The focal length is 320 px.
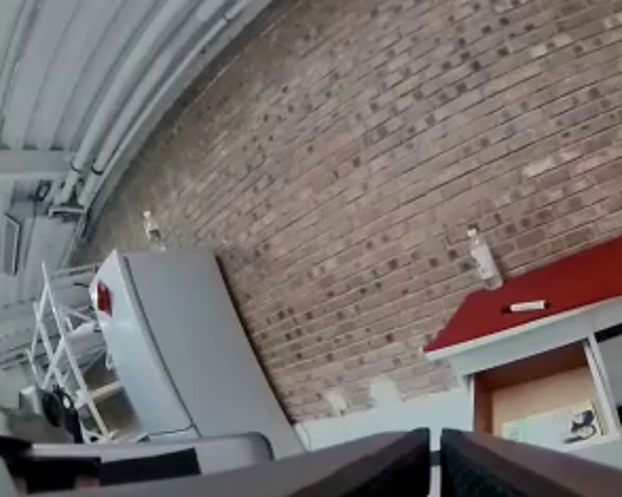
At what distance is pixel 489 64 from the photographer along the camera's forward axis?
1016 mm

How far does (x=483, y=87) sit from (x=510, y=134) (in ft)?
0.722

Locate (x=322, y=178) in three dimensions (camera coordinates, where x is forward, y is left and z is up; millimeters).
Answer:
(1522, -46, 325)

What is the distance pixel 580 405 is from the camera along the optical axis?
18.40 inches

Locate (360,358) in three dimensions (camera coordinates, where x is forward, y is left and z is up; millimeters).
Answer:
(1495, -220, -531)

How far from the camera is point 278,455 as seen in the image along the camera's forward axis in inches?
64.78

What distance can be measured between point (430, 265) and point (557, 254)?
50.9 centimetres

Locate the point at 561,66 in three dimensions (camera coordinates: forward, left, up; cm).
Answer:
(85.0, -84.8, 71.3)

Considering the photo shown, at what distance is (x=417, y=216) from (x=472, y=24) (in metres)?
0.835

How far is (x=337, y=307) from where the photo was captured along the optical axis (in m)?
1.540

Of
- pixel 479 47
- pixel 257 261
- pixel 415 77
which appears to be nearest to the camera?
pixel 479 47

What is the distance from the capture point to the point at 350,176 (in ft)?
4.693

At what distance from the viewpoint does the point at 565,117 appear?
33.97 inches

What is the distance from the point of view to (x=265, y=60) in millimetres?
1701

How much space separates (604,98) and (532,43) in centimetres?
35.0

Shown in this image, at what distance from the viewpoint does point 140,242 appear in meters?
2.659

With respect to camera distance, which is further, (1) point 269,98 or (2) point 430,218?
(1) point 269,98

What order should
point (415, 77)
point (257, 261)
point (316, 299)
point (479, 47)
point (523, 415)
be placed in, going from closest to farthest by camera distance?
point (523, 415) → point (479, 47) → point (415, 77) → point (316, 299) → point (257, 261)

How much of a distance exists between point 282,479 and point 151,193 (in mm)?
2733

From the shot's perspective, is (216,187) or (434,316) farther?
(216,187)

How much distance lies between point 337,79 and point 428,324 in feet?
3.905

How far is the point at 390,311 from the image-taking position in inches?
53.95
